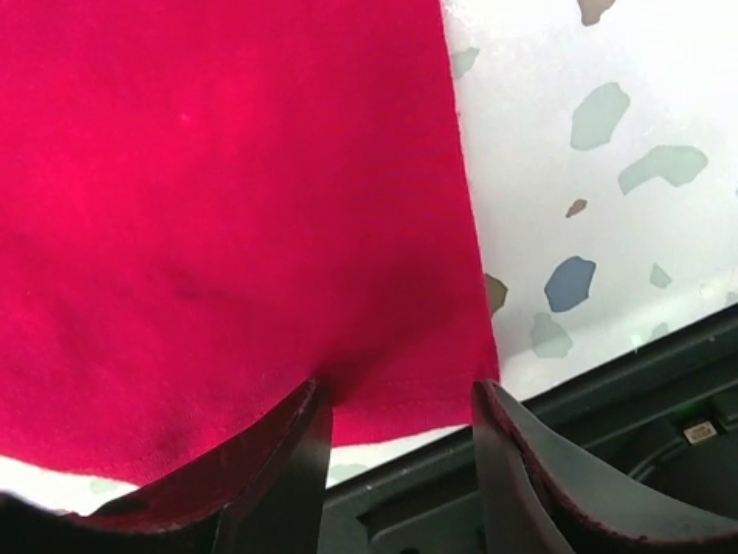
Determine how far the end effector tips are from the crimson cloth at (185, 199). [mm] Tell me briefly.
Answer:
About 66 mm.
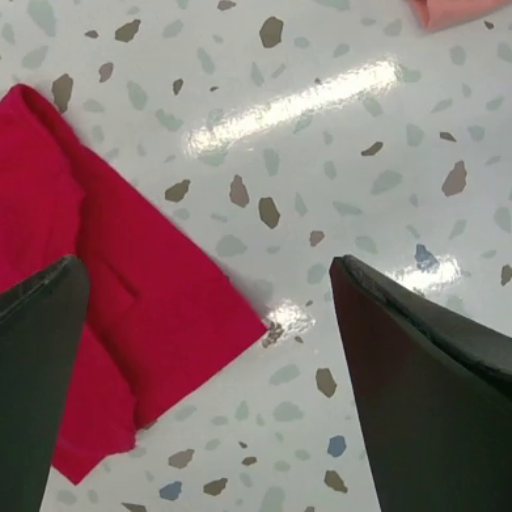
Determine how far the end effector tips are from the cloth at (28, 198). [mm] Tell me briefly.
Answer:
About 220 mm.
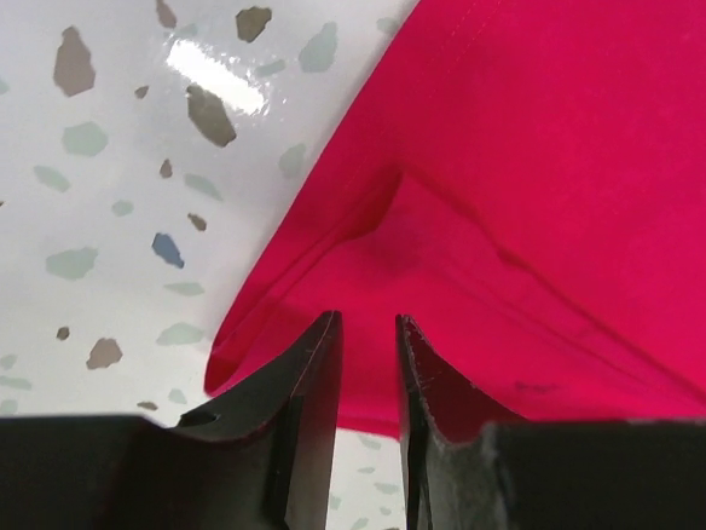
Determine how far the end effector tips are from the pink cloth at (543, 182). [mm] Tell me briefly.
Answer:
About 82 mm.
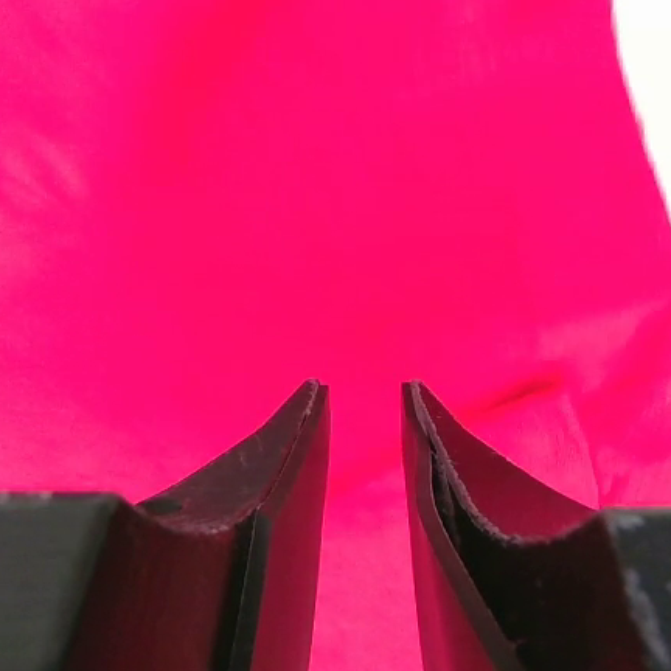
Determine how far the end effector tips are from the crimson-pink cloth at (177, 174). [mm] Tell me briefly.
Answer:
About 72 mm.
